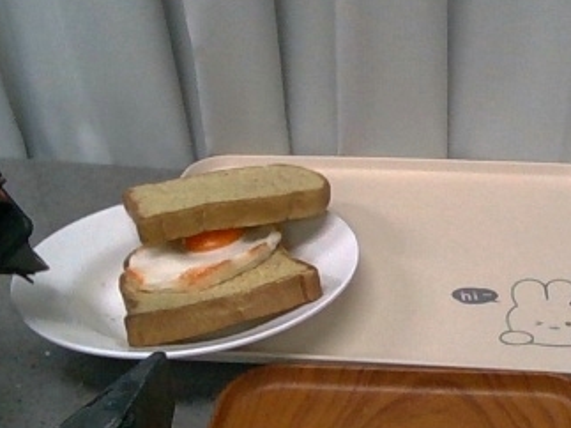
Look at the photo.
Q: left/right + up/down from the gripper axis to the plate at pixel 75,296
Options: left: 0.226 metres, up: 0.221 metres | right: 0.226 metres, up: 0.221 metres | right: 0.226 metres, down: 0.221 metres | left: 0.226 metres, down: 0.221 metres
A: left: 0.226 metres, down: 0.221 metres
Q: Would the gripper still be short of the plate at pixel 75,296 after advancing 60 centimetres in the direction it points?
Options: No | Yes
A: No
